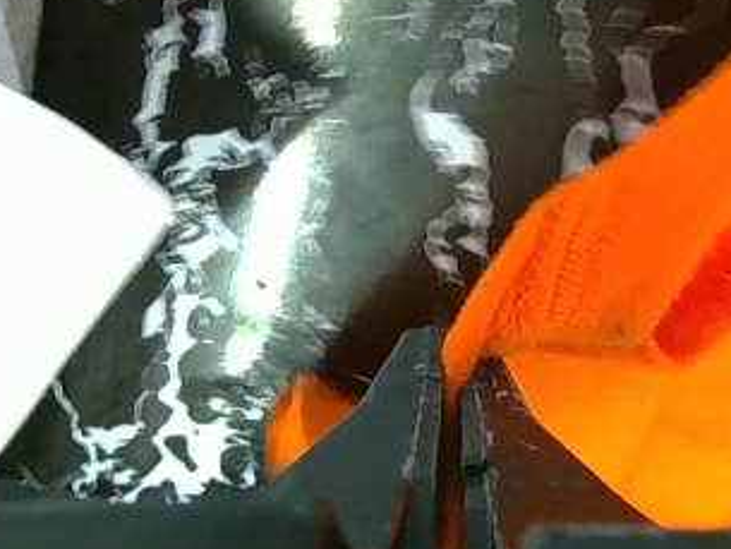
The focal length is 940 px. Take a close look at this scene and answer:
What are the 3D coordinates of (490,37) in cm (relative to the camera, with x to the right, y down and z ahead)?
(4.1, -7.8, 30.2)

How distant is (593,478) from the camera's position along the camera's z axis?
0.296 feet

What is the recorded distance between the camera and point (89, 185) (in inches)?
8.33

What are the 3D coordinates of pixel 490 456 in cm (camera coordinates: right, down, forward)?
(1.3, 1.9, 9.7)

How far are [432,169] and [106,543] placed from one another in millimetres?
289

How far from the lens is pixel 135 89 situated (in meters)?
0.326

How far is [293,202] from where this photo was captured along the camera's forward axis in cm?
33.1

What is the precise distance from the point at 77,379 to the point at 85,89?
0.360ft

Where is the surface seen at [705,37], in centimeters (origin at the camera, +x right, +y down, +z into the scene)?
(11.1, -7.7, 29.1)

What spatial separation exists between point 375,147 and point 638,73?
92 millimetres

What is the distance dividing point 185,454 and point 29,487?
0.217 ft

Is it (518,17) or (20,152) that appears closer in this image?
(20,152)

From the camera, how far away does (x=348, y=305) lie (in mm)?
340

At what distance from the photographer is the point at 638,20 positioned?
29.3 cm

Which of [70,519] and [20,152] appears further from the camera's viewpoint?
[20,152]

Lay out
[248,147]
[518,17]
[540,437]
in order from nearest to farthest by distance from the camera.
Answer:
[540,437] → [518,17] → [248,147]

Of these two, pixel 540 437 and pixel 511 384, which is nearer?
pixel 540 437

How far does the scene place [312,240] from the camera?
1.095 ft

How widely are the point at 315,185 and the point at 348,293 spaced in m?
0.041

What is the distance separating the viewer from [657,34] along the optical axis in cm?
29.3

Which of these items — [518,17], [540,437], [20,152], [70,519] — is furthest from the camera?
[518,17]

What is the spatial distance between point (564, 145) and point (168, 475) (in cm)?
19.7

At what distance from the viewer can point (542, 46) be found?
0.300 meters
